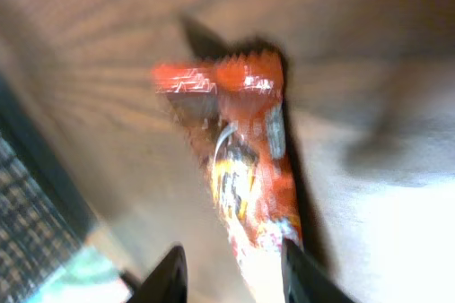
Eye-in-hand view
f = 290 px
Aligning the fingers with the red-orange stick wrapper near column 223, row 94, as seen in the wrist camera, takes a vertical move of 5 centimetres up.
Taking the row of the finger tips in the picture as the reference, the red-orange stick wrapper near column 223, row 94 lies above it.
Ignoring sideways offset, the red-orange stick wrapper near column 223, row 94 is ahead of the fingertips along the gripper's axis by 3 centimetres.
